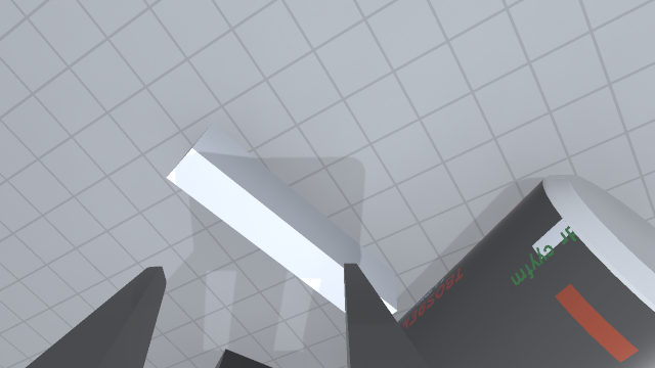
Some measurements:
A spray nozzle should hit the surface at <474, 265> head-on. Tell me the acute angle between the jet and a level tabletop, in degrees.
7
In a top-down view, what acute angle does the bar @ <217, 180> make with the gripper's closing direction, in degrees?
44
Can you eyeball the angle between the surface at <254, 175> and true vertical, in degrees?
0
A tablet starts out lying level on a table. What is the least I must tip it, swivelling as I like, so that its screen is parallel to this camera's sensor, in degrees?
29
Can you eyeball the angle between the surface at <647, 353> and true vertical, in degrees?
67
